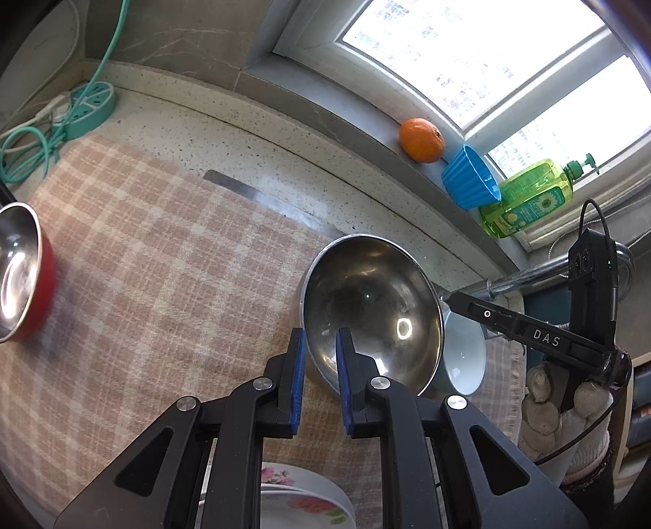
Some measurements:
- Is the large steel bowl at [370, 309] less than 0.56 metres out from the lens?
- Yes.
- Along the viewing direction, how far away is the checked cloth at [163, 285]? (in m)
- Around 0.181 metres.
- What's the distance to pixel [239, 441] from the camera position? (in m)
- Around 0.049 metres.
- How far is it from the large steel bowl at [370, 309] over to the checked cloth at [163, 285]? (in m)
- Around 0.187 metres.
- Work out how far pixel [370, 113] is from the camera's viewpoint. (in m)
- Around 0.339 metres.
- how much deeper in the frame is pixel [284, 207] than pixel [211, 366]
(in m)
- Around 0.123 metres.
